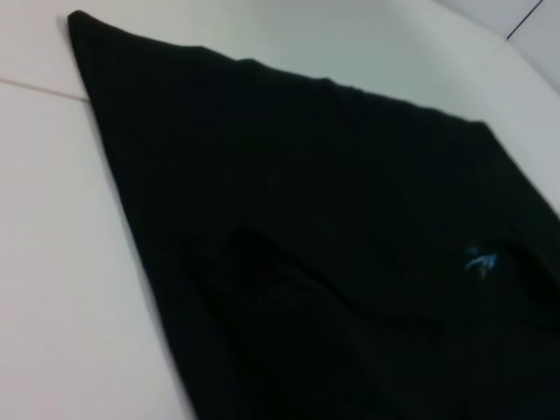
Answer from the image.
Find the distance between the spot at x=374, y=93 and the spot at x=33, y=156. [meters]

0.396 m

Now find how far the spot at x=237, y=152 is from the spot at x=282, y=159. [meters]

0.041 m

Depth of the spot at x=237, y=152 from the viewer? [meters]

0.380 m

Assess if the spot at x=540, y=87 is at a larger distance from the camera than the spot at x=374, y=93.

yes

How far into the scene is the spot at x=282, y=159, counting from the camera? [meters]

0.405 m

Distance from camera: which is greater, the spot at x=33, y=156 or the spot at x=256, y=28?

the spot at x=256, y=28

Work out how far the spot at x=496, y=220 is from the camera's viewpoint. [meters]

0.526 m

